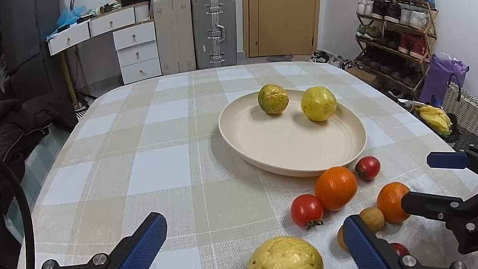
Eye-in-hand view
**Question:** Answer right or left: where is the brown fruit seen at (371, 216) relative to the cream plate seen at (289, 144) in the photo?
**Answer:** Right

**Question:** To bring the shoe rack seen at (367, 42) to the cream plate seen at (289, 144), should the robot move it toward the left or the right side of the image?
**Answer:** Left

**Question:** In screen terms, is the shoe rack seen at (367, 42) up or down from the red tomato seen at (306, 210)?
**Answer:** Up

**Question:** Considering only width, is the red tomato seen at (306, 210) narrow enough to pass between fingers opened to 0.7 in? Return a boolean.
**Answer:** False

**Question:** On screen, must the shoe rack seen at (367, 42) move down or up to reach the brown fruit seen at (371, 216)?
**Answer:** Down

